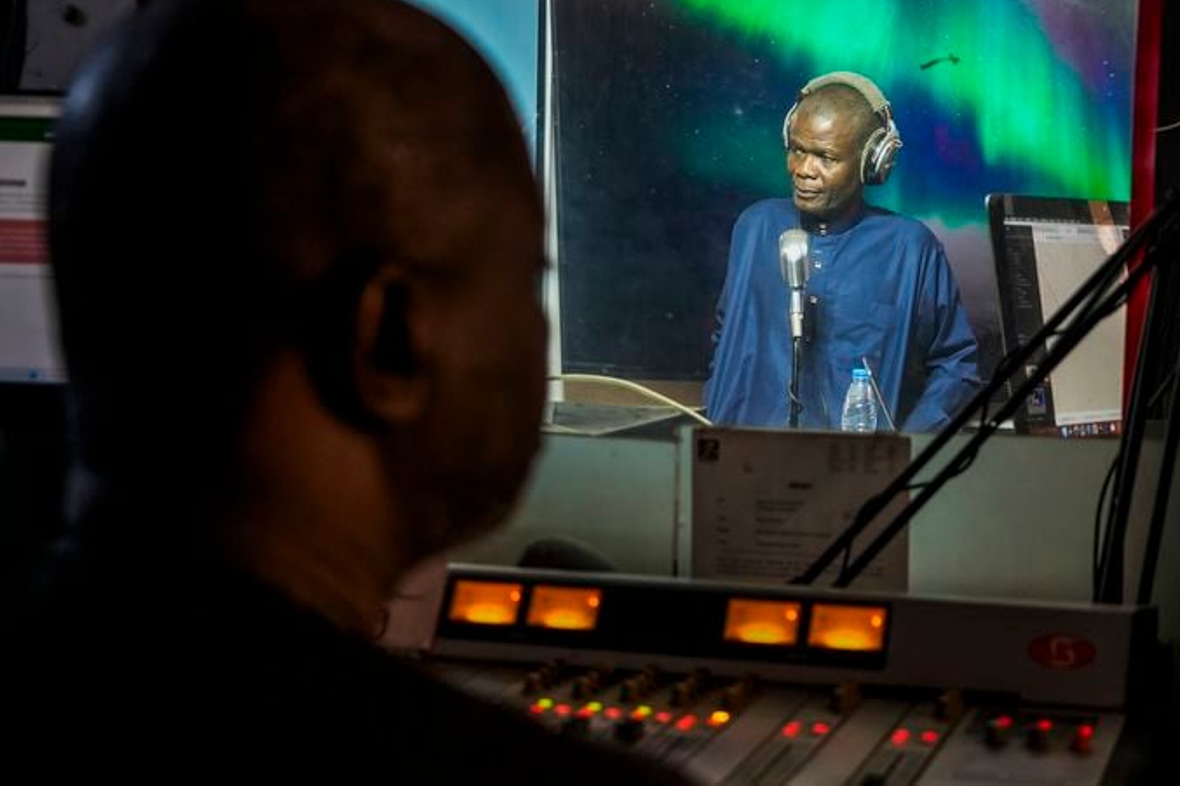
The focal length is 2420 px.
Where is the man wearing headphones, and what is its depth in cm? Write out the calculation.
Location: (844, 284)
Opposite edges: (837, 72), (837, 424)
Size in the image = 424 - 72 = 352 px
Real size ≈ 58.8 cm
Distance from the camera = focal length · real size / size in the image = 2420 · 58.8 / 352 = 404.2 cm
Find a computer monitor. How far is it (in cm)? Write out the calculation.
Location: (1039, 291)
Opposite edges: (1041, 196), (1081, 434)
Size in the image = √((1081 - 1041)² + (434 - 196)²) = 241 px
Real size ≈ 38.9 cm
Distance from the camera = focal length · real size / size in the image = 2420 · 38.9 / 241 = 390.6 cm
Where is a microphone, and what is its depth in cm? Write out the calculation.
Location: (795, 276)
Opposite edges: (793, 229), (797, 338)
Size in the image = √((797 - 793)² + (338 - 229)²) = 109 px
Real size ≈ 18.5 cm
Distance from the camera = focal length · real size / size in the image = 2420 · 18.5 / 109 = 410.7 cm
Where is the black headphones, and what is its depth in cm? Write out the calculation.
Location: (875, 140)
Opposite edges: (818, 77), (895, 164)
Size in the image = √((895 - 818)² + (164 - 77)²) = 116 px
Real size ≈ 19.3 cm
Distance from the camera = focal length · real size / size in the image = 2420 · 19.3 / 116 = 402.6 cm
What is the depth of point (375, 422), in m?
2.019
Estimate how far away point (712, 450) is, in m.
2.766
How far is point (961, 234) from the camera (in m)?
4.000
